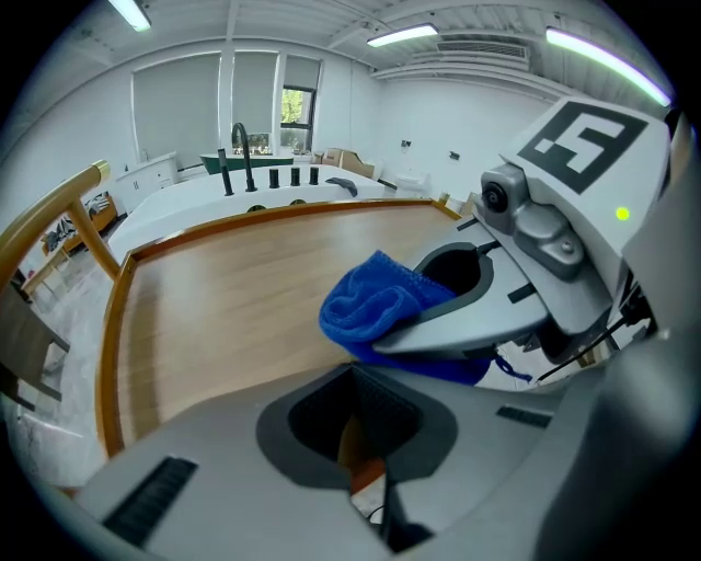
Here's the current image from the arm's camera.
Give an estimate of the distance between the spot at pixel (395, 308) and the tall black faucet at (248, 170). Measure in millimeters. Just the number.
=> 802
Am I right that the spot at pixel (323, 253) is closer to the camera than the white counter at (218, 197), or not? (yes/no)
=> yes
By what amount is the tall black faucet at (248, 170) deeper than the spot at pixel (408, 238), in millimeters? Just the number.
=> 291
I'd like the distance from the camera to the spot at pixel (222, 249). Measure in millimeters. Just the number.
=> 170
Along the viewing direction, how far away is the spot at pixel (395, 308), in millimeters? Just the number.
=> 88
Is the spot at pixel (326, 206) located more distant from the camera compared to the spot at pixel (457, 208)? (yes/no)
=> no
